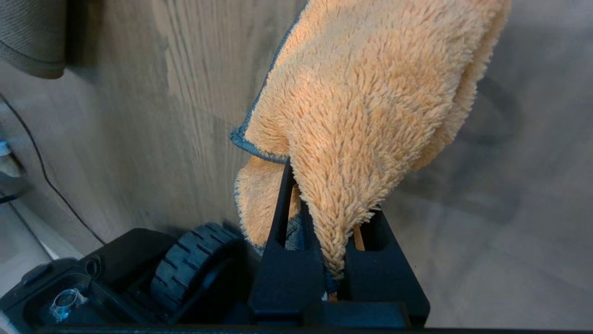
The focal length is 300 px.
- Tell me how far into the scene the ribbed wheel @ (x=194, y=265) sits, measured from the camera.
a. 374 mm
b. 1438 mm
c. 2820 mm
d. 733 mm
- a.
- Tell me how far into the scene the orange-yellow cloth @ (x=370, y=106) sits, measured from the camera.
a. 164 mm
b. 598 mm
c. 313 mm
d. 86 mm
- d.
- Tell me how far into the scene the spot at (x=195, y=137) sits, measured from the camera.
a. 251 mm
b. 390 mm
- b.
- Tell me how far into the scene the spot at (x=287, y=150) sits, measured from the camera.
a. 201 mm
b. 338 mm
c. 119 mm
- c.
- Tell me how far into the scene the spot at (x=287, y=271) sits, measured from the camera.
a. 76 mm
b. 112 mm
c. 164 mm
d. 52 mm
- a.
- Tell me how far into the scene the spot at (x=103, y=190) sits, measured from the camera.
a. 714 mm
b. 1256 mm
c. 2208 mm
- a.
